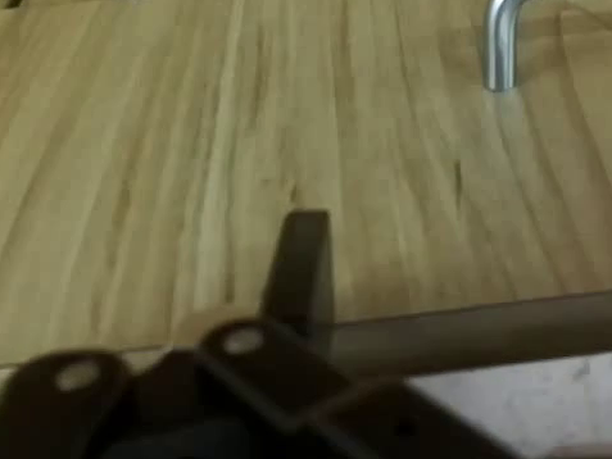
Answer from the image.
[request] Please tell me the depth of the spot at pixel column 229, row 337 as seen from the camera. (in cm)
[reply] 12 cm
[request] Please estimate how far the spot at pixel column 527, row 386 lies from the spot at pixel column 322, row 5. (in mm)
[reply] 161 mm
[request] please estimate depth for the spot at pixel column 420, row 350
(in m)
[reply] 0.18 m
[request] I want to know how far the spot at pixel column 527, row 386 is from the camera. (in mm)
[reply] 160 mm
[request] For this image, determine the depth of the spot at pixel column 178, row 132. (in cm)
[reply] 24 cm
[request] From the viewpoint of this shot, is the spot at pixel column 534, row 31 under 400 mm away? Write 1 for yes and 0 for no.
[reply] 1
